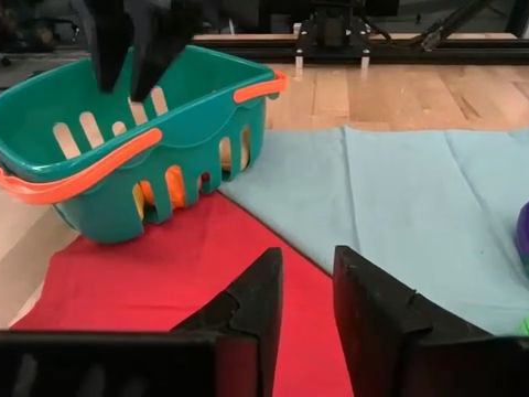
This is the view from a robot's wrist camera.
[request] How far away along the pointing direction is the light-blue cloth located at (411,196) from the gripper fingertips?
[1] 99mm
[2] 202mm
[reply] 2
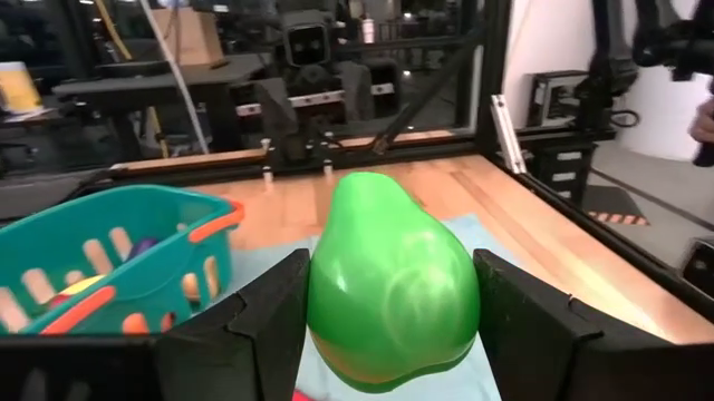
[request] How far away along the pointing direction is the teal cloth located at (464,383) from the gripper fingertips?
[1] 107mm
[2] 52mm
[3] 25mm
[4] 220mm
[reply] 1
